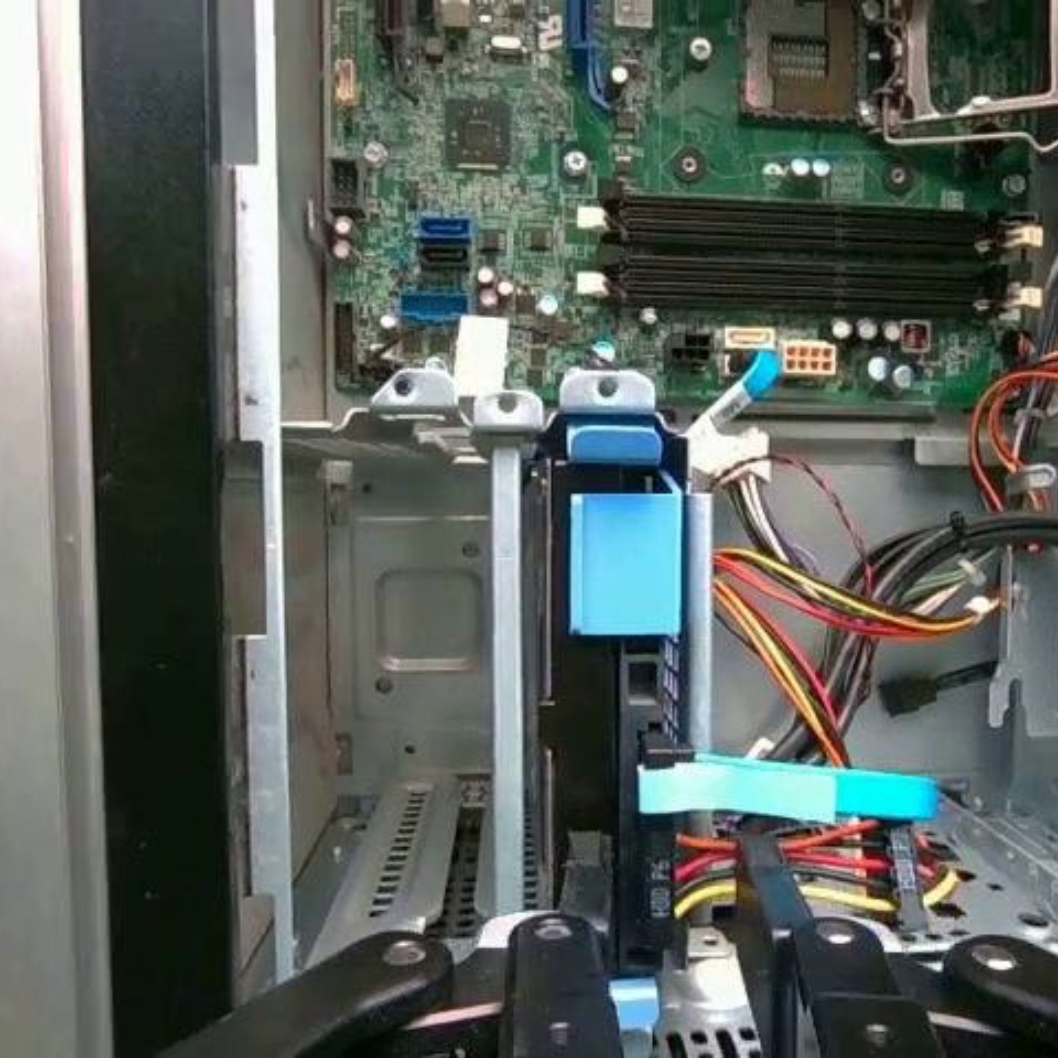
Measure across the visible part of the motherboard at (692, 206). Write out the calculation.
True size ≈ 24.1 cm
Edges: (327, 206), (1023, 206)
Size in the image = 1023 − 327 = 696 px
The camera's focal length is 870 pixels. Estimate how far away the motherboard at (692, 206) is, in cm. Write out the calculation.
Depth = focal length × true size ÷ size in the image = 870 × 24.1 ÷ 696 = 30.1 cm
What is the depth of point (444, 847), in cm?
24.7
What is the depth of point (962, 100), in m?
0.302
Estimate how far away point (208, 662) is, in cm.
13.7
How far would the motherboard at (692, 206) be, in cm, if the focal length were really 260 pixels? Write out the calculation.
Depth = focal length × true size ÷ size in the image = 260 × 24.1 ÷ 696 = 9.0 cm
